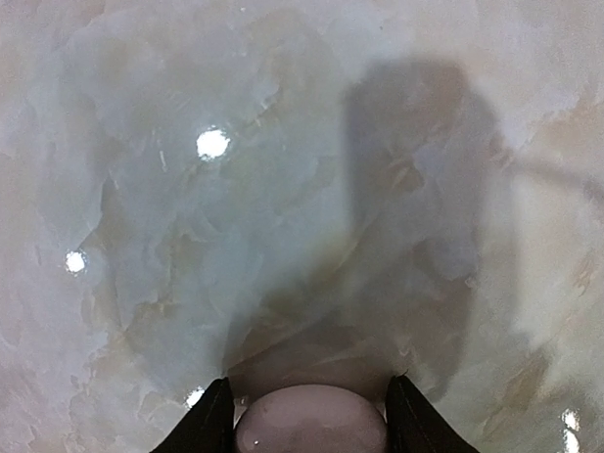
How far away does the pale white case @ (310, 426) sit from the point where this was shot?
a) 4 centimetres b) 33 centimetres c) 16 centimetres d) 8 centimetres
d
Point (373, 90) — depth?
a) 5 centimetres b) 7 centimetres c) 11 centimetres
b
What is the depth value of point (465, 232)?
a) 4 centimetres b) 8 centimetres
b
